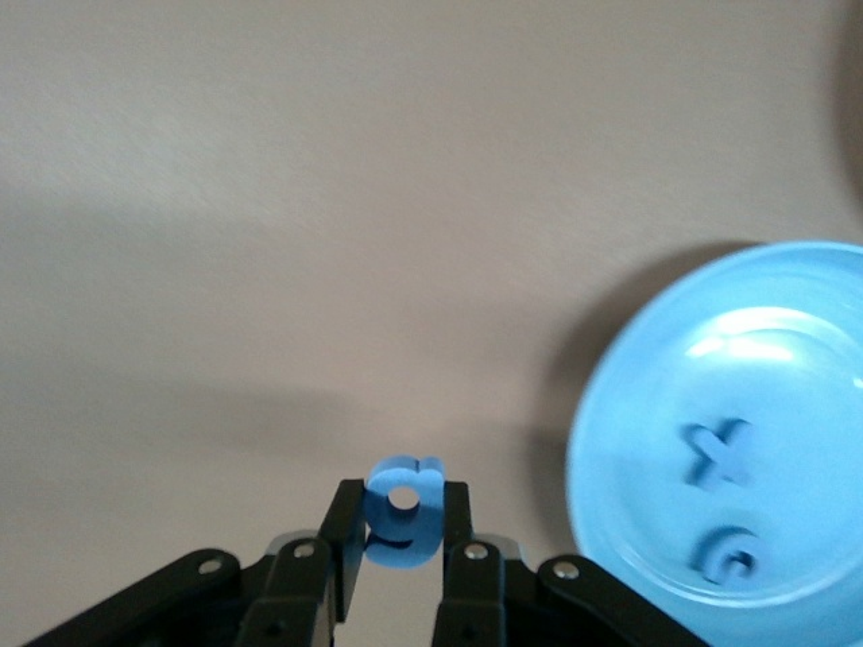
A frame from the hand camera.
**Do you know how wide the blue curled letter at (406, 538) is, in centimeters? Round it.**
~2 centimeters

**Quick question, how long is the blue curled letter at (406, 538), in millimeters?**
~31 millimeters

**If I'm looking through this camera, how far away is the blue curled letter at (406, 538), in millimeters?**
~145 millimeters

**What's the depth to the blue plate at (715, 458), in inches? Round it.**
~9 inches

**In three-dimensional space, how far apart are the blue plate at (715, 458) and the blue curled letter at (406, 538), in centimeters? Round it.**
~17 centimeters

